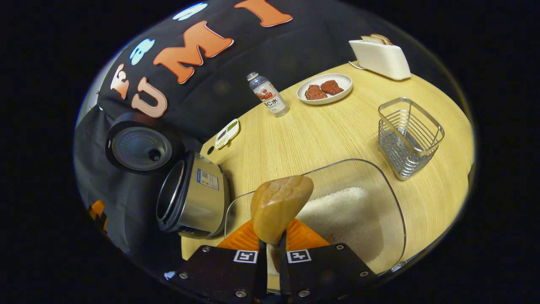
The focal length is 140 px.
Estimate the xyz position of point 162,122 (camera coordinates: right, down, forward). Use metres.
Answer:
(-0.718, -0.243, 0.658)

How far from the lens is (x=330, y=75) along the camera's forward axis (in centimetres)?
39.3

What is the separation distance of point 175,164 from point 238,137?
0.309 m

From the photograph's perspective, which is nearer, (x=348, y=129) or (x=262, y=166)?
(x=348, y=129)

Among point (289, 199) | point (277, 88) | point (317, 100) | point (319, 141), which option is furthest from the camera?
point (277, 88)

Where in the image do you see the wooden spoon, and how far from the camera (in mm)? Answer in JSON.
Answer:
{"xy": [278, 207], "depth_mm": 78}

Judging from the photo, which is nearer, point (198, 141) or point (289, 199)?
point (289, 199)

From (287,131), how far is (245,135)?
0.217 m

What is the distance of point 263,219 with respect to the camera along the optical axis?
8.0 centimetres

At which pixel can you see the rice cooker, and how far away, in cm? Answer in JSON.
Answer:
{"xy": [190, 198], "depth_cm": 21.5}

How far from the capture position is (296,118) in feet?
1.322

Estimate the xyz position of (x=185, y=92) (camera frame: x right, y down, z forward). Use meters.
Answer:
(-0.454, -0.377, 0.539)

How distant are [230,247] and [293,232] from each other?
0.181 feet

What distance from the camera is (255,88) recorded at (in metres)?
0.367

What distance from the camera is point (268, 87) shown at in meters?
0.367

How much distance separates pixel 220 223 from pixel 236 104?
64.7 centimetres

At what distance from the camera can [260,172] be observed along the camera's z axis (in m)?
0.359

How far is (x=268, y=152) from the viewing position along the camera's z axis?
38.9 centimetres

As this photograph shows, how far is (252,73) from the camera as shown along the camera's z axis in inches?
13.58

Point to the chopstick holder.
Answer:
(409, 135)

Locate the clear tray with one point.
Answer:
(396, 228)
